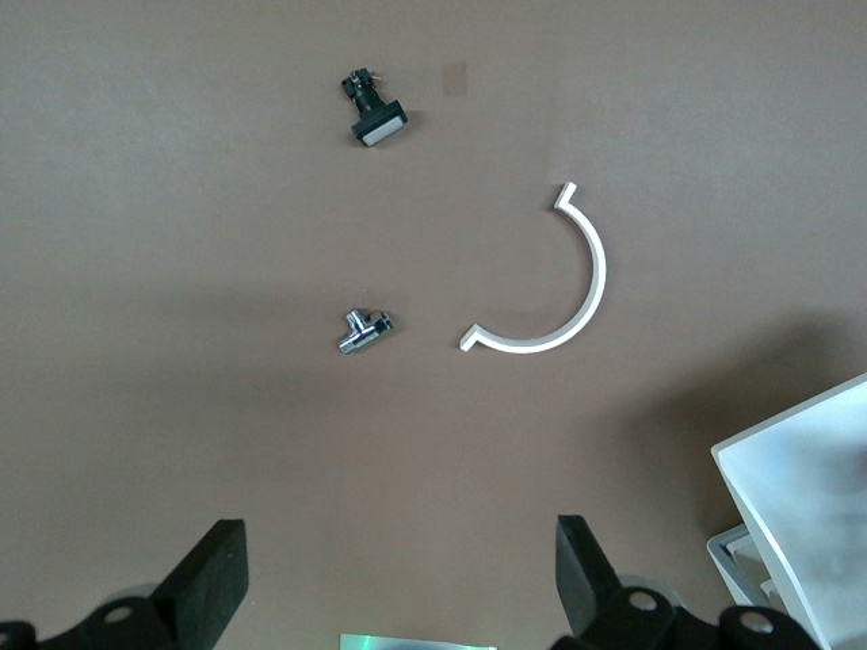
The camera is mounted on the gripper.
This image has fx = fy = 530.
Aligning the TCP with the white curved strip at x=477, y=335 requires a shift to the right.
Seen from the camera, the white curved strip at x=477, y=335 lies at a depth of 21 in.
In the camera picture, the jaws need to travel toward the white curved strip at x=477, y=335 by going up.
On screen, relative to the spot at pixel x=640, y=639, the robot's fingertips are higher.
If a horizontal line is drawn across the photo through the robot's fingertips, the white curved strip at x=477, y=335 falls above it.
